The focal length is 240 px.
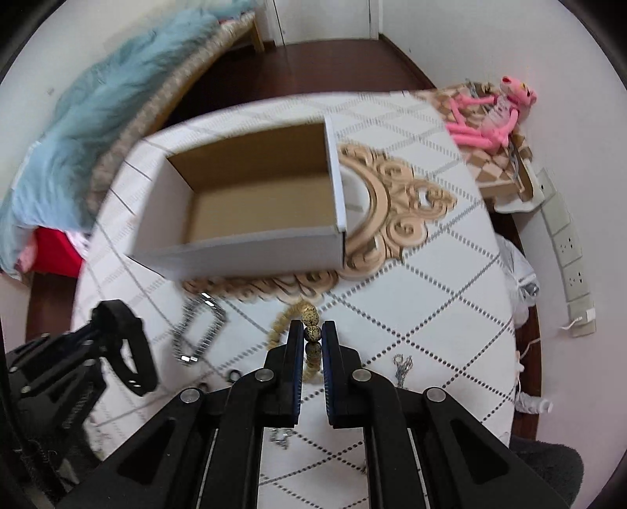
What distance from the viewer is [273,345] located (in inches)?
7.06

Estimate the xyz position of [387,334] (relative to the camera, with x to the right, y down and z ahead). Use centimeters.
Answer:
(5.7, 5.2, 17.2)

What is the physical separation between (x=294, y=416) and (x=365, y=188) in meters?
0.213

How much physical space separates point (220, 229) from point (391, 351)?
0.192 m

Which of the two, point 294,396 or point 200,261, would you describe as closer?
point 294,396

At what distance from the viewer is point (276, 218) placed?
222 mm

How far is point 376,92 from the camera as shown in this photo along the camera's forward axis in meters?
1.029

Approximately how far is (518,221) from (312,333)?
80.8 centimetres

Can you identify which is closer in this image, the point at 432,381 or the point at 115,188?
the point at 432,381

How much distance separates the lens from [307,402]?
159mm

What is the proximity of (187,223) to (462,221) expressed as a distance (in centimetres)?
28.0

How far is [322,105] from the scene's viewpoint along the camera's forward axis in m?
0.298

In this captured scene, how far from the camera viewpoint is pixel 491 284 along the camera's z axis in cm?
17.1

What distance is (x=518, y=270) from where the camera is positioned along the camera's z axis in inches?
16.60

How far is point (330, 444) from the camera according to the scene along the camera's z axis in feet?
0.470

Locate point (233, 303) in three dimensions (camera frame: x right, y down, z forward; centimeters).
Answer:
(-6.8, 3.2, 19.8)

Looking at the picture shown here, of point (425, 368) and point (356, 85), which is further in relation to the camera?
point (356, 85)
